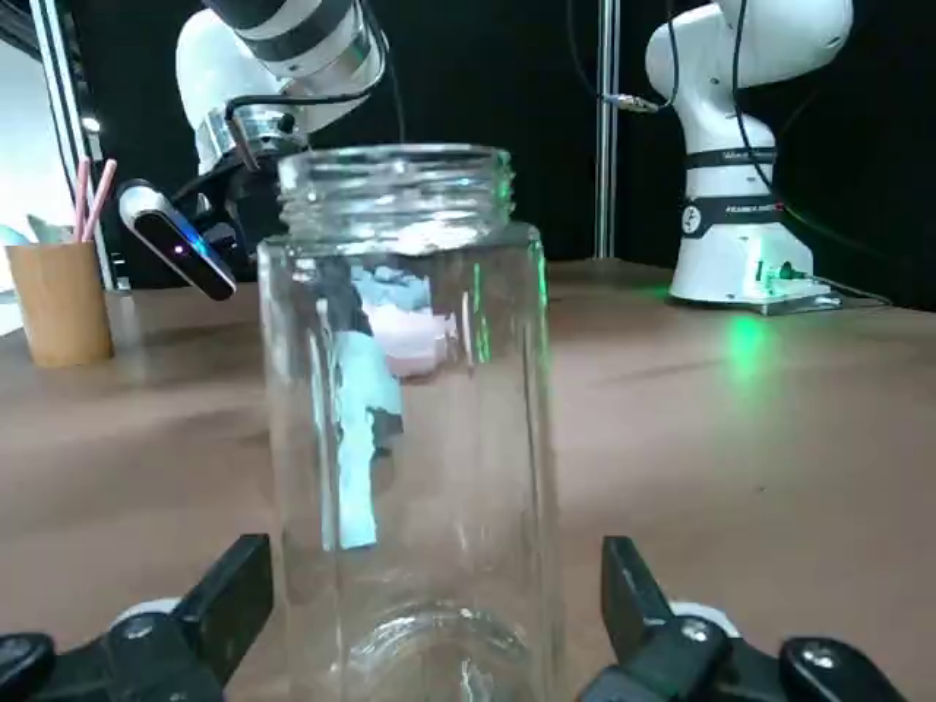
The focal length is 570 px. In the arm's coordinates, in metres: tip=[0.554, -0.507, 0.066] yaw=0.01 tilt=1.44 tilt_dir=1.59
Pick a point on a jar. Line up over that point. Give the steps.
Jar: pixel (402, 423)
Spot straight below the gripper: (440, 543)
Gap right in the picture ≈ -0.003 m
Gap up in the picture ≈ -0.023 m (measured in the arm's xy plane; from this camera angle, the point appears above the landing spot)
Picture right, in the arm's axes = (cos(yaw), sin(yaw)) = (cos(0.01), sin(0.01)) = (1.000, 0.010)
Picture up, in the arm's axes = (-sin(yaw), cos(yaw)) = (-0.010, 1.000)
Move = gap right · picture right + gap up · picture up = -0.003 · (1.000, 0.010) + (-0.023) · (-0.010, 1.000) = (-0.003, -0.023) m
Target = tip + move = (0.554, -0.507) + (-0.003, -0.023) = (0.551, -0.530) m
Length of the move = √((-0.003)² + (-0.023)²) = 0.023 m
Already lined up (within 0.02 m)? 0.023 ≥ 0.02, so no
